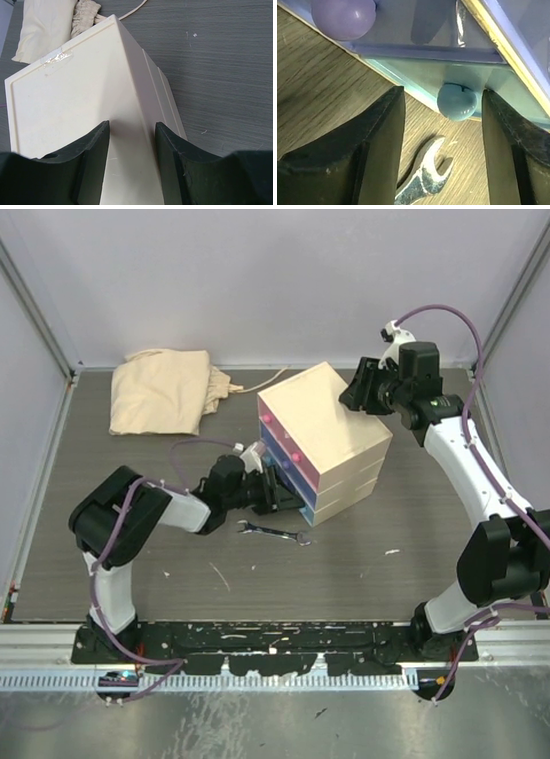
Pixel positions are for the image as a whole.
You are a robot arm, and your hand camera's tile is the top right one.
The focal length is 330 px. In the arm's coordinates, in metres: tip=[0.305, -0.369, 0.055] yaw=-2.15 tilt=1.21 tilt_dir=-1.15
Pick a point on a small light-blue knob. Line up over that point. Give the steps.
Small light-blue knob: at (455, 101)
Where the gripper would land: (442, 94)
Gap right in the image ≈ -0.001 m
Gap up in the image ≈ -0.003 m
Image right, in the arm's axes = (cos(yaw), sin(yaw)) = (cos(-2.15), sin(-2.15)) = (-0.547, -0.837)
Image up, in the arm's axes = (-sin(yaw), cos(yaw)) = (0.837, -0.547)
Move = gap right * image right + gap up * image up = -0.001 * (-0.547, -0.837) + (-0.003) * (0.837, -0.547) = (-0.002, 0.002) m
New position = tip + move = (0.305, -0.369) + (-0.002, 0.002) = (0.303, -0.367) m
Length of the move = sqrt((-0.002)^2 + 0.002^2) = 0.003 m
Lined up before the move (within 0.02 m)? 0.003 < 0.02, so yes
